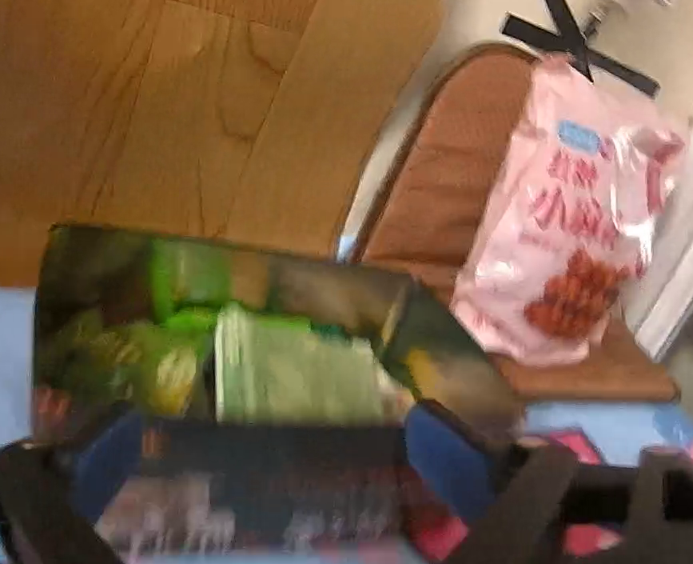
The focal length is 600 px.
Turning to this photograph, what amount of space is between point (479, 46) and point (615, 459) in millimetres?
308

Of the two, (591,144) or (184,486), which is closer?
(184,486)

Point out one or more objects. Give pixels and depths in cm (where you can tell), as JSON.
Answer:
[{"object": "pale green snack packet", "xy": [297, 376]}, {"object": "dark printed box", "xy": [269, 492], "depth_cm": 20.0}]

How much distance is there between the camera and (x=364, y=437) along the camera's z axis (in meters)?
0.203

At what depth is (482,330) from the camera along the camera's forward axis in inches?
17.58

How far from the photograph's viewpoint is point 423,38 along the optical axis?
1.193ft

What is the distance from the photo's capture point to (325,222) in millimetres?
442

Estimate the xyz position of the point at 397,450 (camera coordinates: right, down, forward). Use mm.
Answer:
(20, 62, 214)

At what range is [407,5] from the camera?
34.4 centimetres

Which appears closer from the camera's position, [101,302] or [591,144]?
[101,302]

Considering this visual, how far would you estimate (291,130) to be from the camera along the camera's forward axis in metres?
0.380

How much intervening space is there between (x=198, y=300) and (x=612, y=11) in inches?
16.29

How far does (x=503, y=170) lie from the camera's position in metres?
0.417

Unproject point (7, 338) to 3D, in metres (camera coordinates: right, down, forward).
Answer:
(-0.173, 0.030, 0.269)

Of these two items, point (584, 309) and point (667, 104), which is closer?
point (584, 309)

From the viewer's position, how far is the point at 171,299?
0.905 feet

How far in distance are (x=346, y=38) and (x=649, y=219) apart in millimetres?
292

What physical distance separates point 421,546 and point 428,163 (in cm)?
27.0
